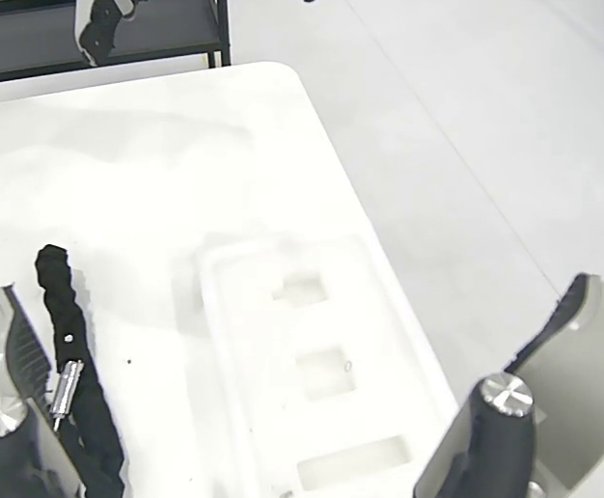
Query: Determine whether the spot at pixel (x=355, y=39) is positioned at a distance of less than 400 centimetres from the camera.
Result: Yes.
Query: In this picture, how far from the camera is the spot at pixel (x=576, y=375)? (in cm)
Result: 8.5 centimetres.
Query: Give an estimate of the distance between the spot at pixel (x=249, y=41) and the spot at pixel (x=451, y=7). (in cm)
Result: 90.7 centimetres.
